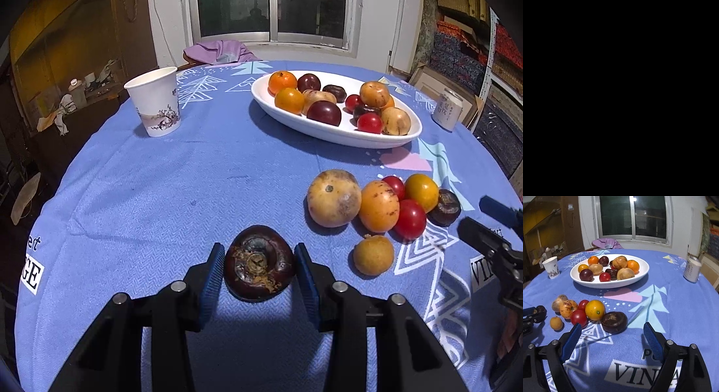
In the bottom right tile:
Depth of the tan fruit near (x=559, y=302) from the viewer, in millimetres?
162

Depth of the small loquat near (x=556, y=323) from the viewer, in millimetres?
133

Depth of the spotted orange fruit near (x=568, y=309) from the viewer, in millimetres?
150

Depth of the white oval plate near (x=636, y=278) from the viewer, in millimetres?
215

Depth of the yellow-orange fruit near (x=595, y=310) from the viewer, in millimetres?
146

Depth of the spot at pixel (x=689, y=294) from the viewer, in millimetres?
226

